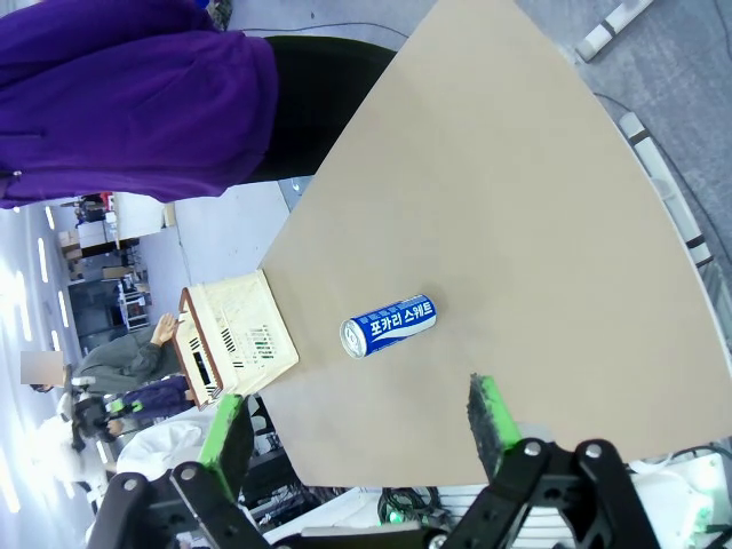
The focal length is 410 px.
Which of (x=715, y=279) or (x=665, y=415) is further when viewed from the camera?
(x=715, y=279)

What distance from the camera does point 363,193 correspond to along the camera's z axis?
649 mm

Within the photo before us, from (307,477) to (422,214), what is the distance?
3.068 ft

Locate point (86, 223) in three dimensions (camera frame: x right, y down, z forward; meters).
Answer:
(-4.510, -0.955, 5.487)

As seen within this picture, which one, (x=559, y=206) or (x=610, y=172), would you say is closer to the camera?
(x=610, y=172)

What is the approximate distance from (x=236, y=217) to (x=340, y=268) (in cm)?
257.4

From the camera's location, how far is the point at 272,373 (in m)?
0.933

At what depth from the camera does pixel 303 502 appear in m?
3.282

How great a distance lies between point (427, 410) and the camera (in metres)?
0.640

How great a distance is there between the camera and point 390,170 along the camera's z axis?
586 mm

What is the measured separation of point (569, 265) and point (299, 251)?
575 mm

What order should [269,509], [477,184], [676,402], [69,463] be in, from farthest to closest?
[269,509], [69,463], [477,184], [676,402]

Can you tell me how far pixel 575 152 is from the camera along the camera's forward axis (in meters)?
0.368

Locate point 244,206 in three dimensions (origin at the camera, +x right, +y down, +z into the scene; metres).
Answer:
(-0.915, -0.572, 2.945)

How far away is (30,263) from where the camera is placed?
4.700 m

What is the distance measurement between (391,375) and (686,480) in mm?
516

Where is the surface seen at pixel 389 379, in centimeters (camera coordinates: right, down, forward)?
(4.0, 16.8, 70.3)

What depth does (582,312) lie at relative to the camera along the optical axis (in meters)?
0.403

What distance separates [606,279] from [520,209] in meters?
0.125

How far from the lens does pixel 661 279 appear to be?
1.064 ft

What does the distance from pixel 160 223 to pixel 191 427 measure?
3755mm

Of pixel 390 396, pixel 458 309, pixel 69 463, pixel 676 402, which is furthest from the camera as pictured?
pixel 69 463
